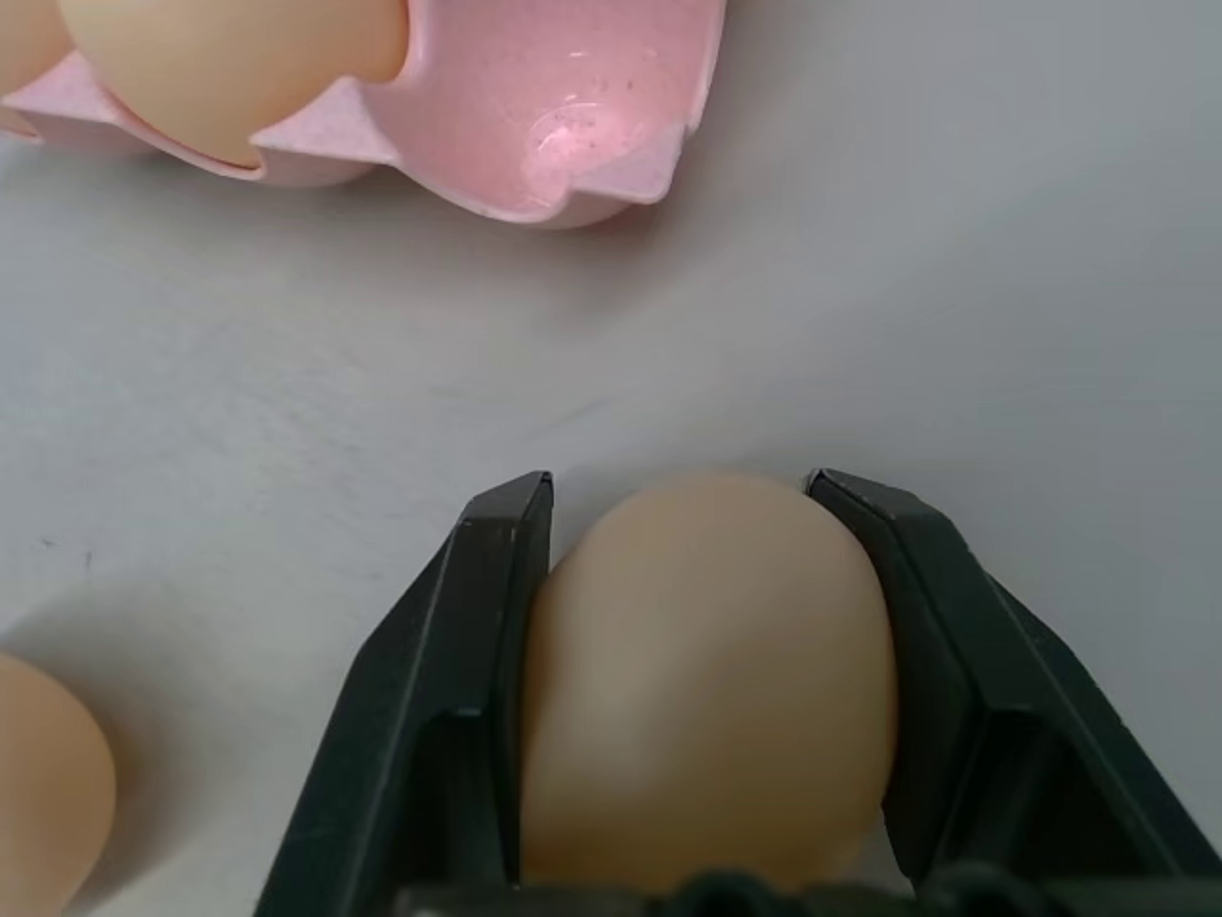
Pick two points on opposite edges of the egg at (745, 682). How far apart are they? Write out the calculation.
True size ≈ 3.5 cm
Endpoints: (526, 682), (894, 682)
Apparent size = 894 − 526 = 368 px
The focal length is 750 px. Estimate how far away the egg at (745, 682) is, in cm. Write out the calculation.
Distance from the camera = focal length × true size / apparent size = 750 × 3.5 / 368 = 7.1 cm
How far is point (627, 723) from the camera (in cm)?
6.7
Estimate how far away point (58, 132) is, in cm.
11.6
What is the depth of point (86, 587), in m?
0.113
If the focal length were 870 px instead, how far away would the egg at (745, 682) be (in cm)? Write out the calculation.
Distance from the camera = focal length × true size / apparent size = 870 × 3.5 / 368 = 8.3 cm
